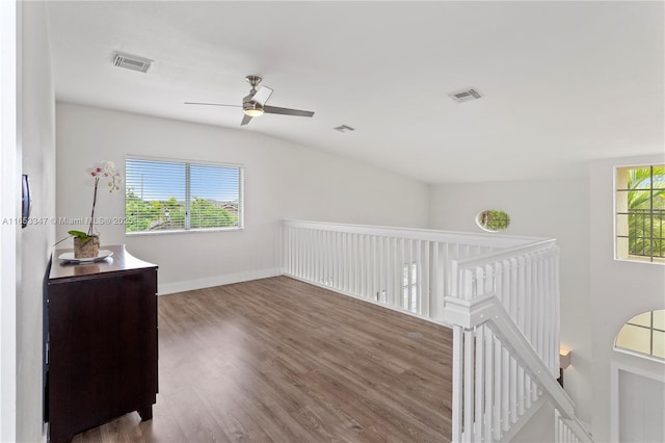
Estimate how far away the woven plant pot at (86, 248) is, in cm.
223.0
